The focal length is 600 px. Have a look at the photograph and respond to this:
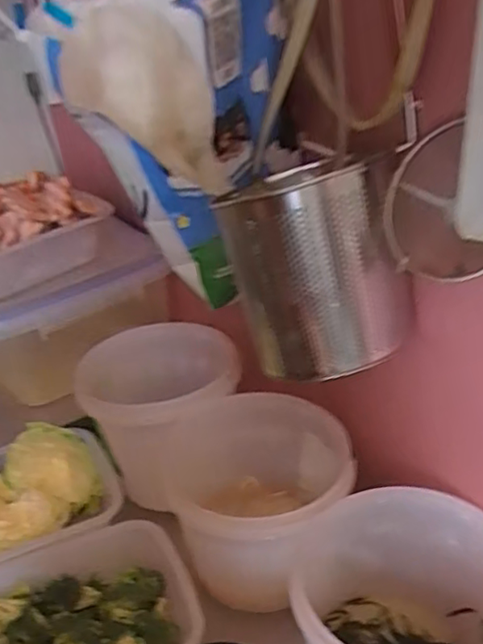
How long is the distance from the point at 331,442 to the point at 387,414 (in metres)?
0.078

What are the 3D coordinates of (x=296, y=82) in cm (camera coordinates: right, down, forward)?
(4.6, -18.1, 56.9)

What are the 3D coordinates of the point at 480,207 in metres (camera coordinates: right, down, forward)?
(0.166, -0.069, 0.451)

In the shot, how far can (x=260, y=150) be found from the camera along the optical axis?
1.902ft

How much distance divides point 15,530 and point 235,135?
53.2cm

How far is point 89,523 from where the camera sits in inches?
28.52

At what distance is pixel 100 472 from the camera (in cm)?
84.7

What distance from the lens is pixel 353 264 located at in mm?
516

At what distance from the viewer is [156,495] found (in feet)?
2.617

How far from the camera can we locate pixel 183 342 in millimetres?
904

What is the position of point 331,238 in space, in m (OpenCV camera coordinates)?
(0.070, -0.054, 0.497)

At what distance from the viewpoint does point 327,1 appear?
0.527 metres

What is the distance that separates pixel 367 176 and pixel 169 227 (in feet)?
0.754

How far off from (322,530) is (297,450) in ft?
0.707

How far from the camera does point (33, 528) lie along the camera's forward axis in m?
0.742

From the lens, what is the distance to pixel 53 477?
826 mm
